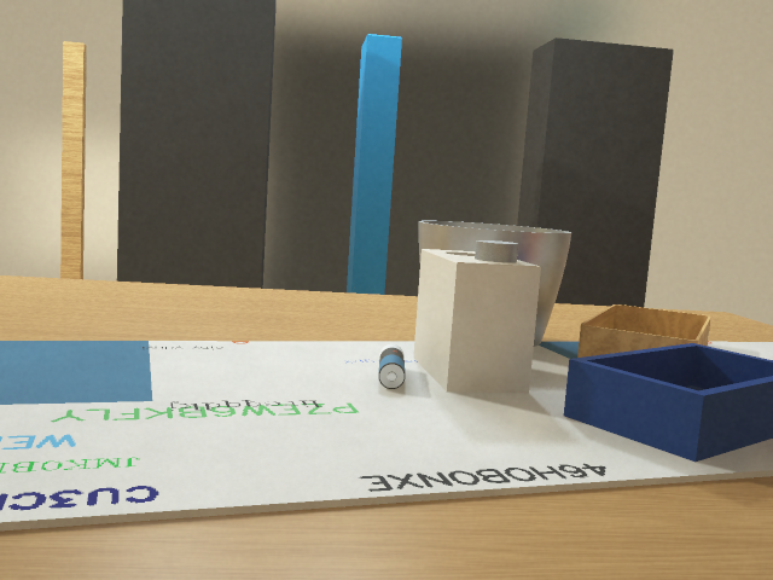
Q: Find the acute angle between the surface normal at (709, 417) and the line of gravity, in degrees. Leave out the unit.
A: 90
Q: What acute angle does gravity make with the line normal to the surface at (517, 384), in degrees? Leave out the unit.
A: 90
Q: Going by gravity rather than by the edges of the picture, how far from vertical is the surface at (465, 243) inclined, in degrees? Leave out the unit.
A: 5
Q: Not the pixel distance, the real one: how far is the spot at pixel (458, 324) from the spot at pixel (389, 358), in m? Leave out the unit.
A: 0.04
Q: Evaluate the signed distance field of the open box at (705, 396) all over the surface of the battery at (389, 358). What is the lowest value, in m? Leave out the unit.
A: 0.08
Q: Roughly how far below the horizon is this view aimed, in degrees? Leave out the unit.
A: 8
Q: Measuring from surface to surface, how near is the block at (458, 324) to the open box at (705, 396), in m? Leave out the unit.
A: 0.04
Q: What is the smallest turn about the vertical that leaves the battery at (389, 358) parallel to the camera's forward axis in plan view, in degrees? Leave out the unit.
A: 0
